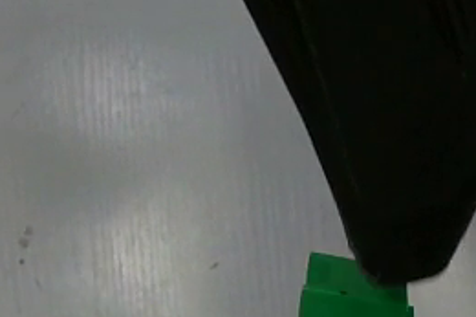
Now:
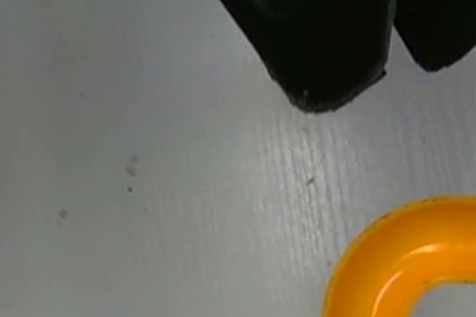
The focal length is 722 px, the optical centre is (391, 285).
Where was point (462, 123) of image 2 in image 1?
hidden
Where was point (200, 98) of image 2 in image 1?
[104, 176]
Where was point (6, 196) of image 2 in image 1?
out of view
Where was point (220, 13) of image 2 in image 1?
[131, 97]
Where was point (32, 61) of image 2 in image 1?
out of view
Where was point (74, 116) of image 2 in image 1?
out of view
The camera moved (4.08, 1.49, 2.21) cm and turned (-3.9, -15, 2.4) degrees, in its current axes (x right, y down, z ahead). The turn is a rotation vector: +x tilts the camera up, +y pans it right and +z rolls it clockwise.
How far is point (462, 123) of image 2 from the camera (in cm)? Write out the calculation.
In image 1: hidden, so can't triangulate
Depth ≈ 29.5 cm
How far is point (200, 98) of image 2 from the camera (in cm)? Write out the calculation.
In image 1: (104, 176)
Lens distortion: small
Without the rotation = (104, 176) rotated by (3.9, 15, -2.4) degrees = (299, 141)
Parallax in x = 299 - 200 = 99 px
Pixels from centre = 299 - 391 = -92 px
Depth = (focal length * move right - pixels from centre * move ahead) / parallax = (722 * 4.08 - (-92) * 2.21) / 99 = (2945.76 - (-203.32)) / 99 = 3149.08 / 99 = 31.8 cm
